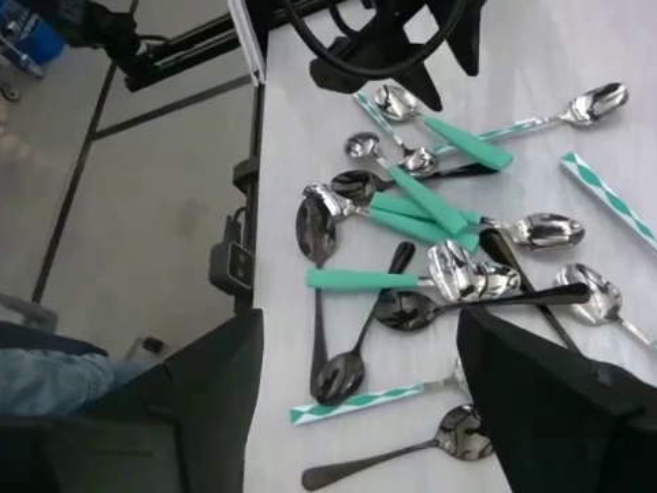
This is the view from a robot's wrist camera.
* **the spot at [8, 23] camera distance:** 296 centimetres
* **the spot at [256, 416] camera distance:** 41 centimetres
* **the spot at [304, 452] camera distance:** 38 centimetres
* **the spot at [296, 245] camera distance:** 48 centimetres
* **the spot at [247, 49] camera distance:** 64 centimetres
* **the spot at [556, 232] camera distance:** 37 centimetres
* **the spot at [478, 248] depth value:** 41 centimetres
